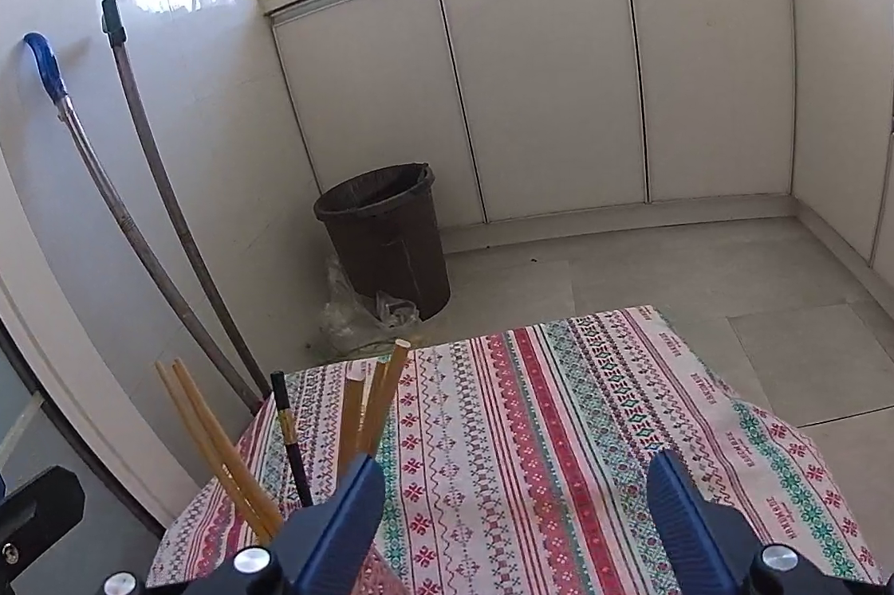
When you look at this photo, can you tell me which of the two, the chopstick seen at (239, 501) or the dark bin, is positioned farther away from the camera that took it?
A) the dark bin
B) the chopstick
A
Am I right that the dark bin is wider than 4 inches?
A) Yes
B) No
A
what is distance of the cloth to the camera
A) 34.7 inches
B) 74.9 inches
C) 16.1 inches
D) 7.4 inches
C
